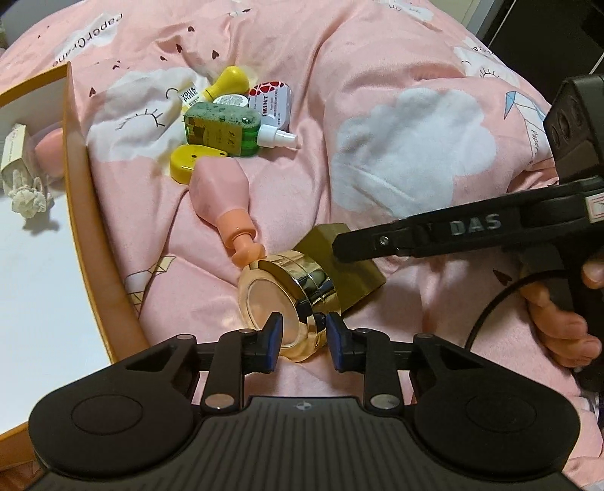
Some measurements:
Prompt: What depth would a depth sensor at the camera report for the yellow-capped tube @ <227, 81>? (in inches) Reply in plain English.
Response: From the viewpoint of this photo, the yellow-capped tube @ <227, 81> is 10 inches away.

Prompt: Looking at this photo, would you say the green spray bottle @ <227, 130> is nearer to the camera than the pink bottle @ <223, 200>? Answer yes or no.
Response: No.

Prompt: the mint tin @ <270, 104> vs the round gold jar @ <287, 298>, which is further away
Reply in plain English.
Response: Of the mint tin @ <270, 104> and the round gold jar @ <287, 298>, the more distant from the viewpoint is the mint tin.

Prompt: depth from camera for the yellow case @ <191, 162>
(in inches) Reply in plain English.
Response: The camera sees the yellow case @ <191, 162> at a depth of 9 inches.

Prompt: So how far away from us is the point at <300, 28> in this picture? (in inches) Reply in plain English.
Response: Looking through the camera, the point at <300, 28> is about 10 inches away.

